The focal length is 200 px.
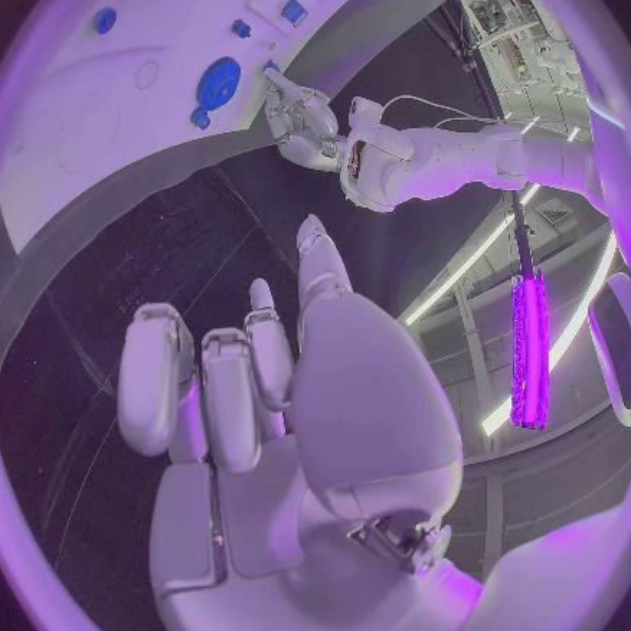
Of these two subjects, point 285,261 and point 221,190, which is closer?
point 221,190

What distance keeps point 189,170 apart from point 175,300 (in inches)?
18.80

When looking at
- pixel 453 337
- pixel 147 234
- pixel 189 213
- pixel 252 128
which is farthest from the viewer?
pixel 453 337

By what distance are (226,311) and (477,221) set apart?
1.636m

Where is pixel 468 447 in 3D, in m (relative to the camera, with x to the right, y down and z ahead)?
(1.772, 1.223, 1.630)

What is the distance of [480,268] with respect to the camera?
253.1 centimetres

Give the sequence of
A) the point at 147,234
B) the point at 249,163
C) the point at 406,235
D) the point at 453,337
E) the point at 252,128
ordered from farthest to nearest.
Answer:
the point at 453,337 > the point at 406,235 > the point at 249,163 > the point at 147,234 > the point at 252,128

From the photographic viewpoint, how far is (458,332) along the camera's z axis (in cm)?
241.1

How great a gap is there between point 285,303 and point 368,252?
58.4 centimetres

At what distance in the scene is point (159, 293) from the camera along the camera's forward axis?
559 mm

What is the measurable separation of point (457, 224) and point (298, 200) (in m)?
1.058

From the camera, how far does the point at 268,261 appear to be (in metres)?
0.899

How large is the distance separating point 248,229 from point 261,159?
289mm

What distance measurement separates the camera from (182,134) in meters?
0.178

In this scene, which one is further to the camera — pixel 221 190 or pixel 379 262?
pixel 379 262

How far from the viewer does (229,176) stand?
30.78 inches

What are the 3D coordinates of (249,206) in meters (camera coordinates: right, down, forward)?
(-0.319, -0.424, 0.860)

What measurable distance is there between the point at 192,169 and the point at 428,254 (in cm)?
135.1

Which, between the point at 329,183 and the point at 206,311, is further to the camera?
the point at 329,183

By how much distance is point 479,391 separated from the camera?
5.256 ft

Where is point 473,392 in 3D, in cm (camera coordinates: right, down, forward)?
(207.0, 81.1, 197.8)

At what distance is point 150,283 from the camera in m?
0.535

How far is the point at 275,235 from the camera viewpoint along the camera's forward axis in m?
0.944
